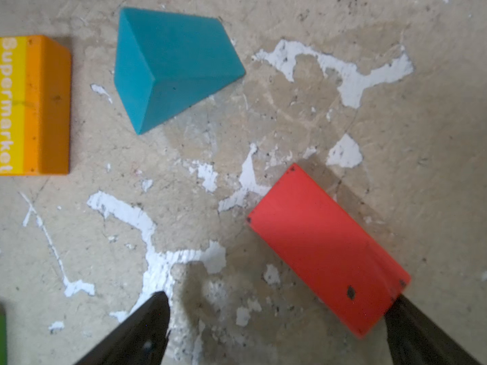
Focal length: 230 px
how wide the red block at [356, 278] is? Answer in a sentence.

The red block at [356, 278] has a width of 1.1 in.

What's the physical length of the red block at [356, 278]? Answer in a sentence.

The true length of the red block at [356, 278], not its pixel size, is 2.3 in.

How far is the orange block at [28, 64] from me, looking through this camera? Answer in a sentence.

The estimated depth of the orange block at [28, 64] from the camera is 3.9 in.

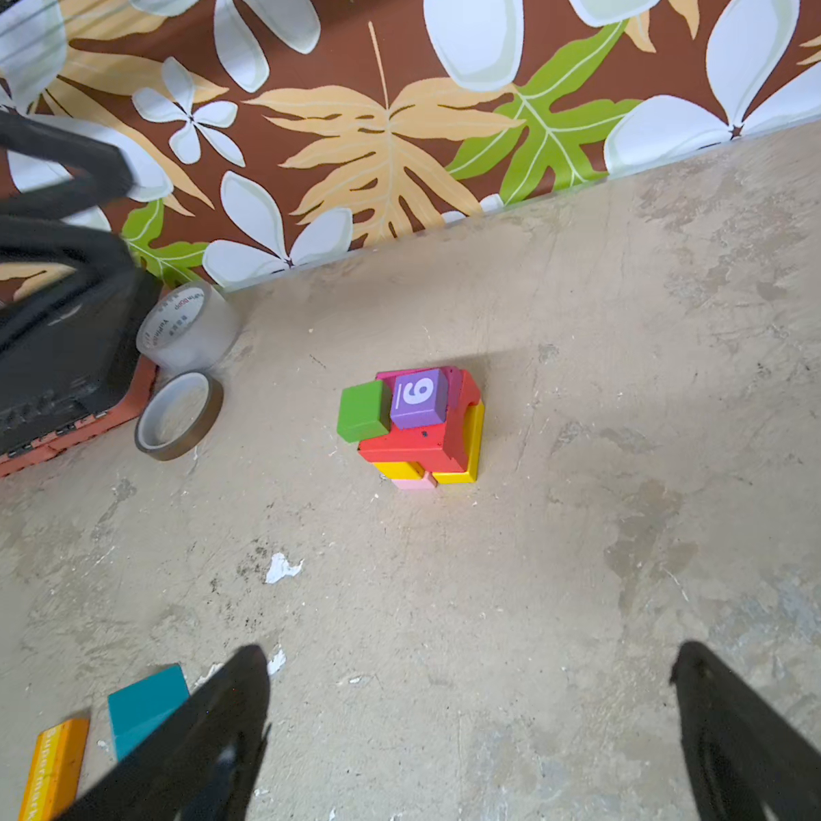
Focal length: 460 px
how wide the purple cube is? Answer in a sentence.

The purple cube has a width of 1.4 in.

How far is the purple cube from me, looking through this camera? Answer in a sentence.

The estimated depth of the purple cube from the camera is 10.9 in.

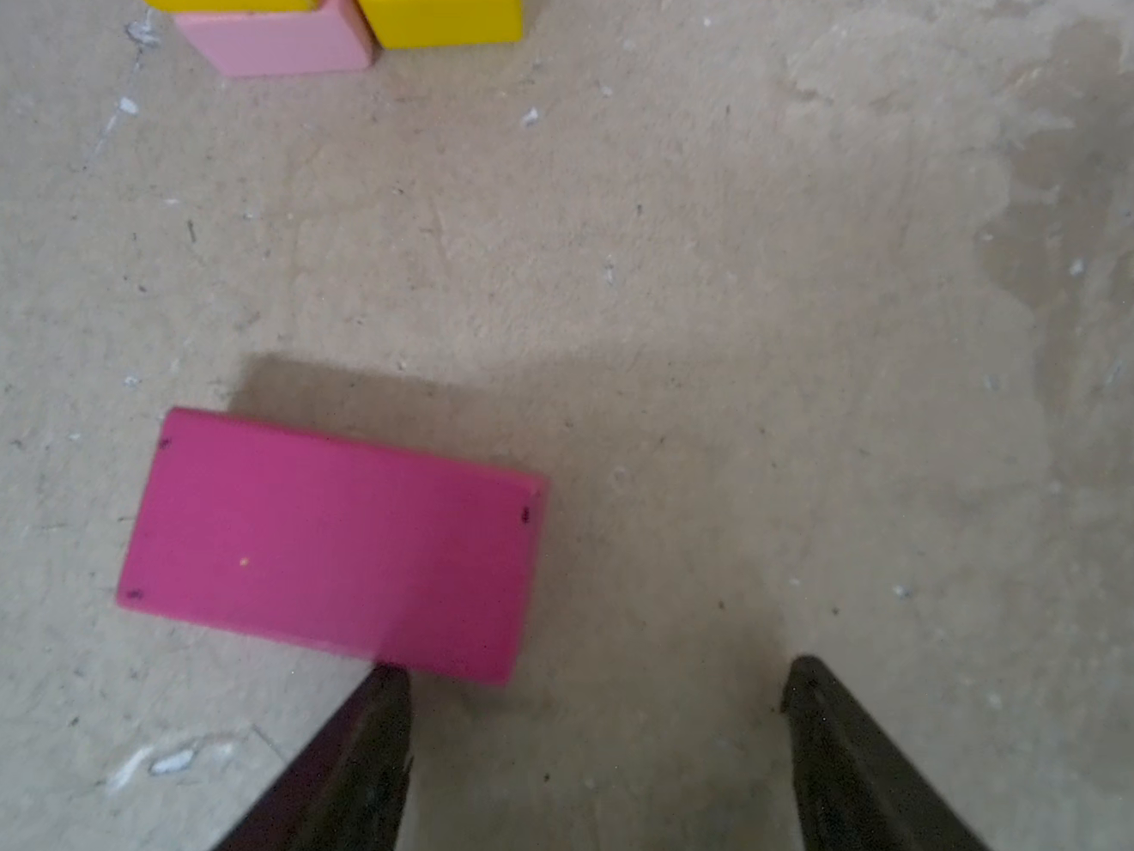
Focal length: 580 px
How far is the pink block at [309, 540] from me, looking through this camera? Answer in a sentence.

The estimated depth of the pink block at [309, 540] from the camera is 3.4 in.

